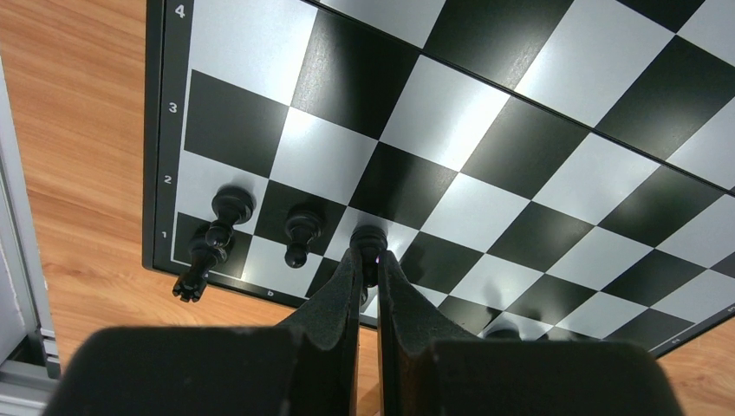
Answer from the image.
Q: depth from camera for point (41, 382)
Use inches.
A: 13.0
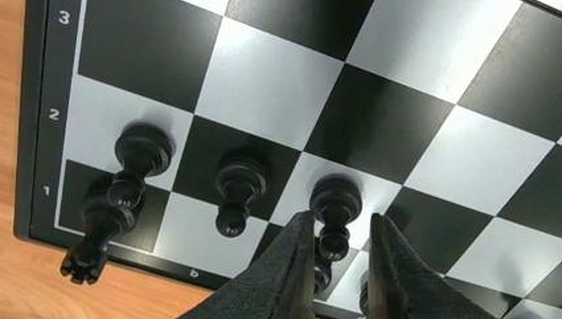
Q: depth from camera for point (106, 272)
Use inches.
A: 9.4
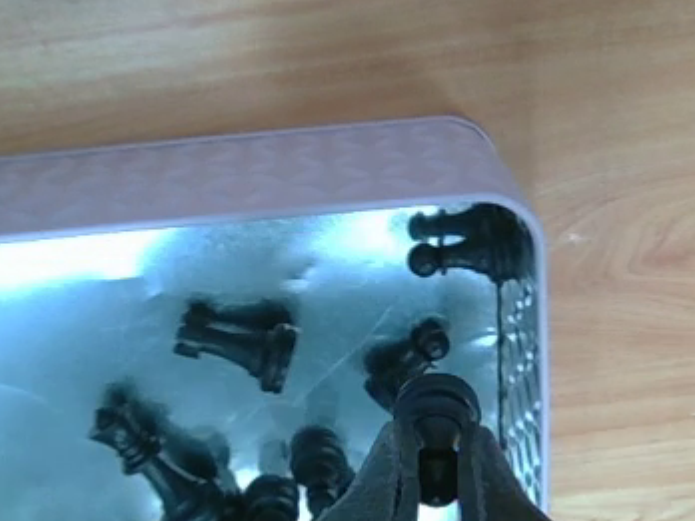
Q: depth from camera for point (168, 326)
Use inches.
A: 8.7
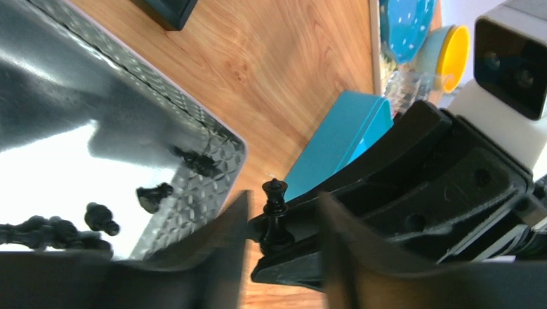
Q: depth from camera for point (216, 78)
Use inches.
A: 9.7
